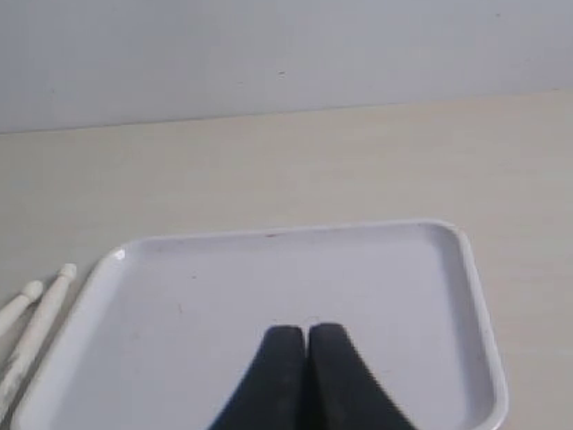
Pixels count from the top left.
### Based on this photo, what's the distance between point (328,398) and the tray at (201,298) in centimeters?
37.1 cm

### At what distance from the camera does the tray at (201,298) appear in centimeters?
45.6 cm

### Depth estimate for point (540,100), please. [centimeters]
65.4 cm

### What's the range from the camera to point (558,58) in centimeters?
64.9 cm

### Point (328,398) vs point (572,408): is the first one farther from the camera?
no

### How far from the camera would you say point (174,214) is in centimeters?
56.4 cm

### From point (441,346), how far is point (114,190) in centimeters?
34.4 cm

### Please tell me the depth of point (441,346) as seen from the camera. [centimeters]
39.1 cm

